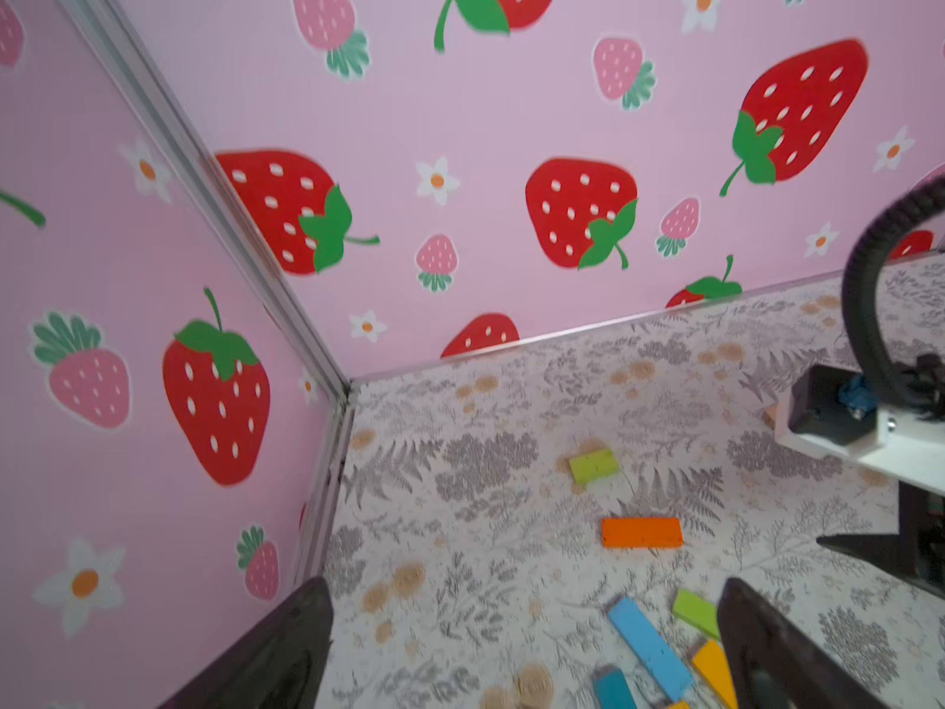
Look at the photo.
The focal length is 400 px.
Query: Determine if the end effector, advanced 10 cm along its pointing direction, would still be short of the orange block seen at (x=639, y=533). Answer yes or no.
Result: yes
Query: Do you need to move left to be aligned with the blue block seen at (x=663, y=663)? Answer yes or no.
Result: no
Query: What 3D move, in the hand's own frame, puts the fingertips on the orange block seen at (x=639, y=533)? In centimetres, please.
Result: It's 12.7 cm right, 27.3 cm down and 26.1 cm forward in the gripper's frame.
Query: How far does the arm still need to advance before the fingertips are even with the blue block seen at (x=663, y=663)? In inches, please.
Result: Close to 5.9 in.
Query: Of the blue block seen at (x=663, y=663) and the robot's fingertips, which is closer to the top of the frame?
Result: The robot's fingertips are nearer the top of the frame than the blue block seen at (x=663, y=663).
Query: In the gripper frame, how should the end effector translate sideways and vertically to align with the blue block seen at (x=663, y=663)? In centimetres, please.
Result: Aligning the claw with the blue block seen at (x=663, y=663) in the gripper frame takes 12.7 cm right and 30.9 cm down.
